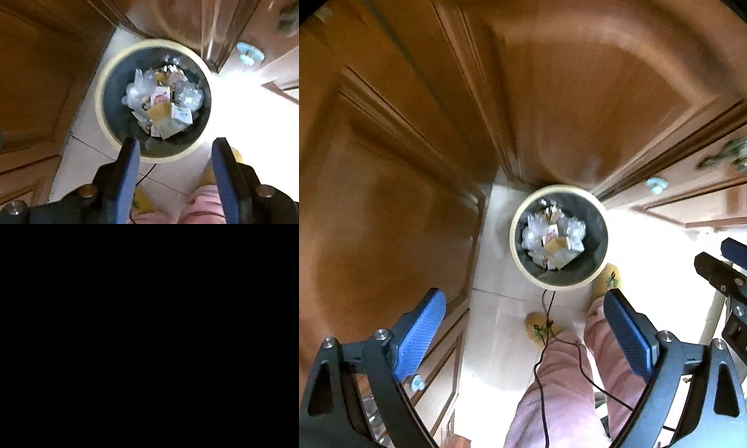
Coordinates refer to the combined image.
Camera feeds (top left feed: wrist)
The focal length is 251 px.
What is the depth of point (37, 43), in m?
0.40
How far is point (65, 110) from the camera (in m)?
0.62
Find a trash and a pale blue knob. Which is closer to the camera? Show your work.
Trash: at (162, 99), depth ≈ 60.8 cm
Pale blue knob: at (249, 55), depth ≈ 27.9 cm
Comparison: 27.9 < 60.8
Closer to the camera: pale blue knob
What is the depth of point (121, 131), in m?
0.53
